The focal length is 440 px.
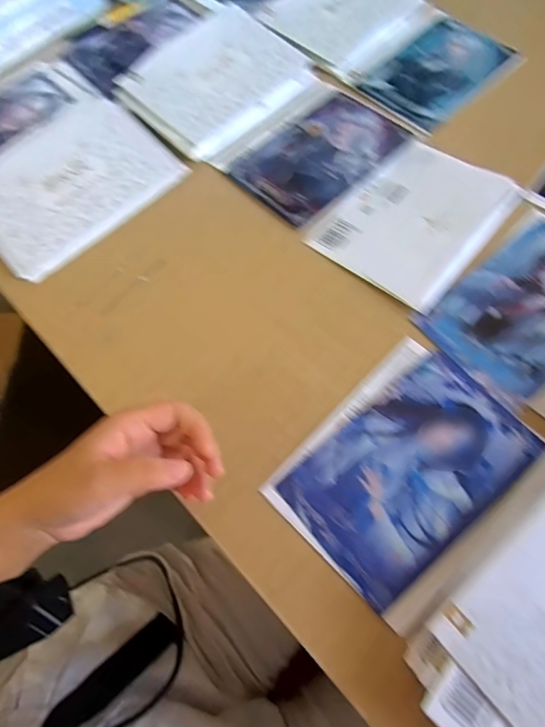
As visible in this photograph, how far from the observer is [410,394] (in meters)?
0.351

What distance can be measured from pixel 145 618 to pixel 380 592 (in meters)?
0.247

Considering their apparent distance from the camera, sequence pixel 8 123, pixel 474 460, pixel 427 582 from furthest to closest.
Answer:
1. pixel 8 123
2. pixel 474 460
3. pixel 427 582

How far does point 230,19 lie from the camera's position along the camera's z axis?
513 mm

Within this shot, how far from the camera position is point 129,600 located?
0.427 metres

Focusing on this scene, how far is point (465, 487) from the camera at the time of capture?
32.1 cm

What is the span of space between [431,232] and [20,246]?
0.379 m

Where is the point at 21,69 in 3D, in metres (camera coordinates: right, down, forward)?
(-0.305, -0.356, 0.535)

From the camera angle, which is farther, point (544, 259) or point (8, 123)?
point (8, 123)

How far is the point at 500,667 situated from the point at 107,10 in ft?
2.595

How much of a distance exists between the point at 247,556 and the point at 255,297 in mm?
206

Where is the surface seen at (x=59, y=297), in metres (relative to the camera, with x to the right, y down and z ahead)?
(-0.190, -0.058, 0.394)

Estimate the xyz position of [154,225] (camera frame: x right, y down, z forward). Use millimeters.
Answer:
(-113, -131, 421)

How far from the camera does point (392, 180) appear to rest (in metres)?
0.442

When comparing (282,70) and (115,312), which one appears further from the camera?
(282,70)

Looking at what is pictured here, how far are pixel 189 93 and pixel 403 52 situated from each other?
26.0cm

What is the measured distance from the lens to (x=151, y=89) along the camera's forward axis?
472mm

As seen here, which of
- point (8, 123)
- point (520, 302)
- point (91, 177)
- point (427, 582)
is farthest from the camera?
point (8, 123)

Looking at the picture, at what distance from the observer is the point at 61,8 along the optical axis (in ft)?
1.809

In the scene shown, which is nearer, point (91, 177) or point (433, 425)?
point (433, 425)

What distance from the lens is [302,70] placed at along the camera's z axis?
0.503 meters

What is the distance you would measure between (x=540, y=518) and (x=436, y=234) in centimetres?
25.0

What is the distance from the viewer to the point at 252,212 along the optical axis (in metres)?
0.429
